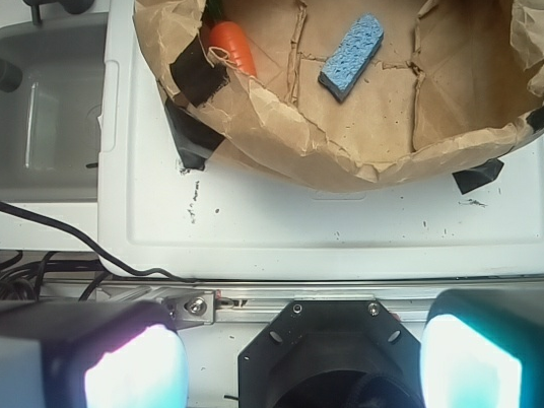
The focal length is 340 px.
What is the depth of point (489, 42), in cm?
27.0
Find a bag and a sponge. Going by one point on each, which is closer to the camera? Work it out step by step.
Bag: at (317, 149), depth ~ 15.4 cm
Sponge: at (351, 56), depth ~ 26.7 cm
Compare the depths: 15.4 < 26.7
Answer: bag
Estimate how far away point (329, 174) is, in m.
0.17
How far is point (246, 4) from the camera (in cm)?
28.3
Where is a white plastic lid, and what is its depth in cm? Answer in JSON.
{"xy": [338, 230], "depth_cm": 27.5}
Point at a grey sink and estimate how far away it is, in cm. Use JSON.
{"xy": [39, 109], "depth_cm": 36.3}
